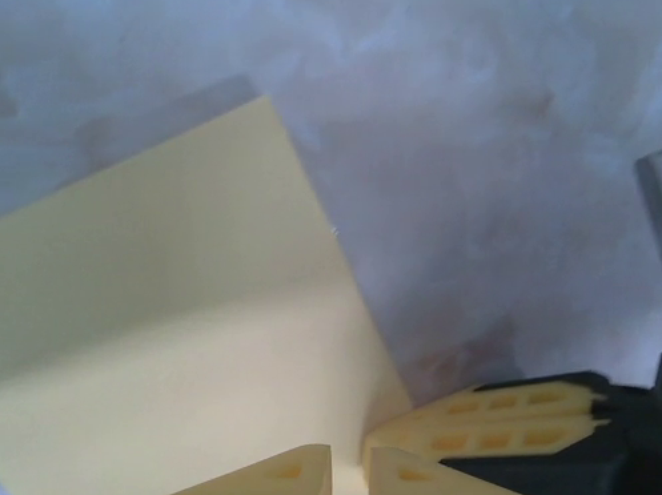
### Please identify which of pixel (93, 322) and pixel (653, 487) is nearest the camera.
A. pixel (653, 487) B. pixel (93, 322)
A

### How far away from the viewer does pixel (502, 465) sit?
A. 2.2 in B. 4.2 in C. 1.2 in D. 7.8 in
B

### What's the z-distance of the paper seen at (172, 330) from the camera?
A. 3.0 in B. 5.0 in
B

